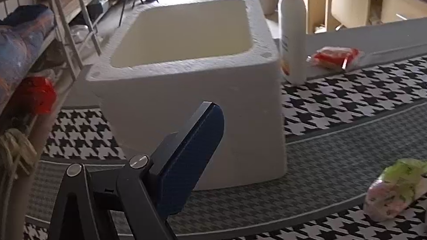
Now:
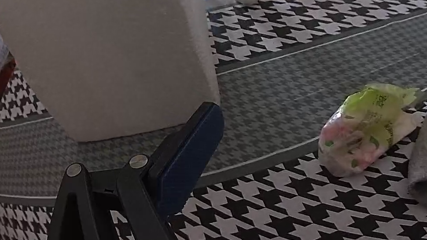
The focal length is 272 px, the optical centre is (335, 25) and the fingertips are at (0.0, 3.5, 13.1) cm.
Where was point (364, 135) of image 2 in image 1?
[396, 193]
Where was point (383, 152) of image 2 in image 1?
[407, 205]
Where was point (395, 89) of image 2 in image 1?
[418, 162]
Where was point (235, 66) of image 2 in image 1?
[293, 140]
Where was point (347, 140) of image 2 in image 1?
[384, 197]
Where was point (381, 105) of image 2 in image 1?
[408, 173]
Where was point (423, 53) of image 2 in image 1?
out of view
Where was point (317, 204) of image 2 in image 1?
[362, 239]
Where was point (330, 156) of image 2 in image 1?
[373, 207]
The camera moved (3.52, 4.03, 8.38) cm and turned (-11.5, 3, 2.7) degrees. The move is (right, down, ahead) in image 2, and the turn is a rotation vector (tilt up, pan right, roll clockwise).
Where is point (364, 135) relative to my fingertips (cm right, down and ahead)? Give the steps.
In image 1: (396, 193)
Lens distortion: too large to triangulate
Depth by eye ≈ 17.6 cm
Right of the camera ≈ 2.0 cm
Down from the camera ≈ 7.6 cm
Offset = (right, down, depth) - fingertips = (2.0, 7.6, 17.6) - (0.0, 3.5, 13.1) = (2.0, 4.1, 4.5) cm
If I closed now, would that point be between the fingertips? no
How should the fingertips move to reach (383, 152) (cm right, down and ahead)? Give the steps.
In image 1: (407, 205)
Lens distortion: too large to triangulate
Depth by eye ≈ 17.8 cm
Right of the camera ≈ 3.4 cm
Down from the camera ≈ 9.2 cm
Offset = (right, down, depth) - fingertips = (3.4, 9.2, 17.8) - (0.0, 3.5, 13.1) = (3.4, 5.7, 4.7) cm
If I closed now, would that point be between the fingertips? no
